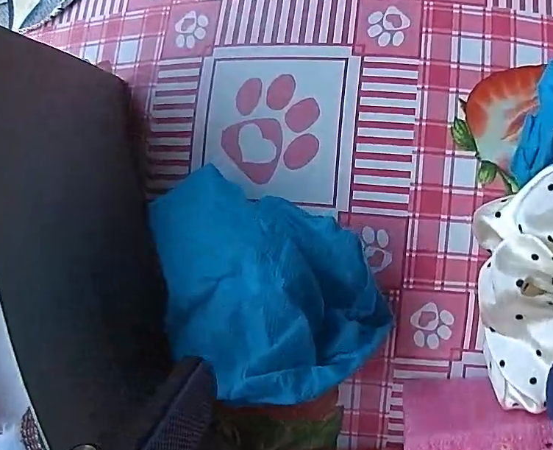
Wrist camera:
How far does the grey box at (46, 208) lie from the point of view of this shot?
14 cm
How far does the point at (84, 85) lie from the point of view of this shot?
18 cm
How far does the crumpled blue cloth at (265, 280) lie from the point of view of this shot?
14 cm
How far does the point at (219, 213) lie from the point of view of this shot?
16 cm
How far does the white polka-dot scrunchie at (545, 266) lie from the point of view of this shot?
12 cm
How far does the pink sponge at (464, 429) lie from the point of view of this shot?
13 cm
